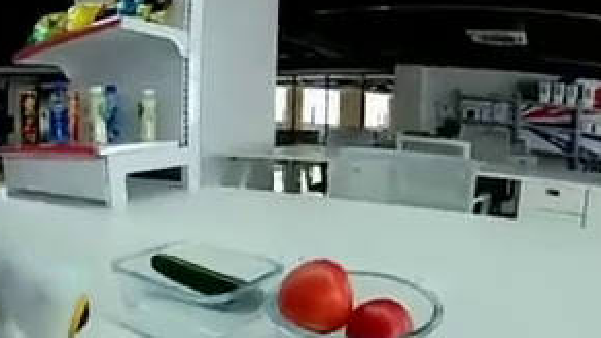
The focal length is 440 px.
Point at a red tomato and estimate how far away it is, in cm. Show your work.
Pixel: (317, 289)
Opposite edges: (278, 296), (352, 296)
Size in pixels = 352 − 278 = 74 px
True size ≈ 6.9 cm
Distance from the camera = focal length × true size ÷ size in pixels = 440 × 6.9 ÷ 74 = 41.0 cm
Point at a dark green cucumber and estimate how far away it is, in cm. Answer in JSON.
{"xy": [204, 279], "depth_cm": 53.4}
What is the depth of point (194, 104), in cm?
138.7
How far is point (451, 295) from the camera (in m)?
0.580
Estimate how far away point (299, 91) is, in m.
6.674
